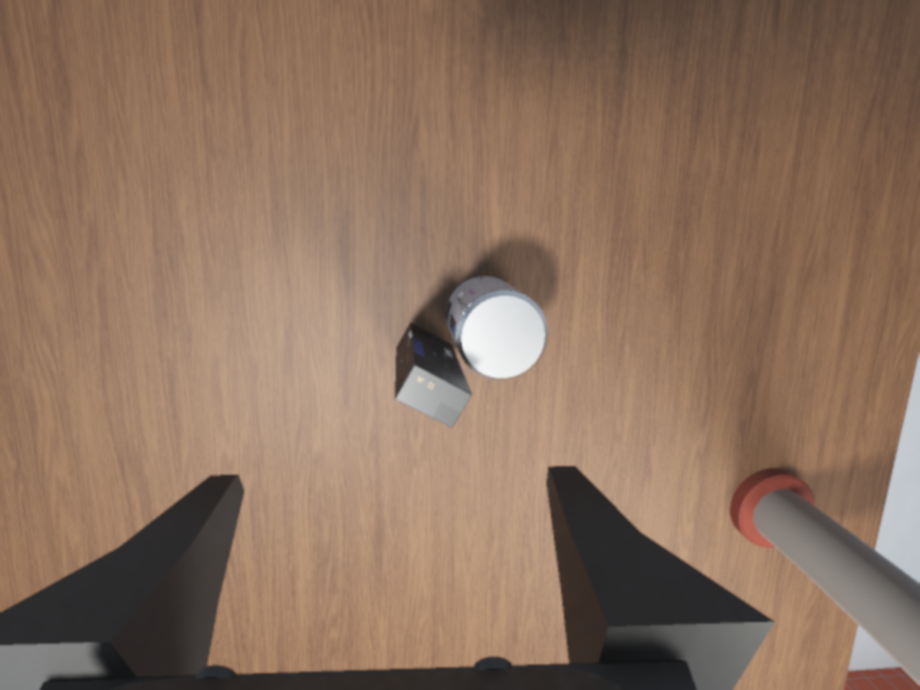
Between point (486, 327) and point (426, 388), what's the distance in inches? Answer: 3 inches
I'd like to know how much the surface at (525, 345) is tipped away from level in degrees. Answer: 0°
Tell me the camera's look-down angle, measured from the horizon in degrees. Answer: 75°
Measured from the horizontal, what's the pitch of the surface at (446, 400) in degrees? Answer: 0°
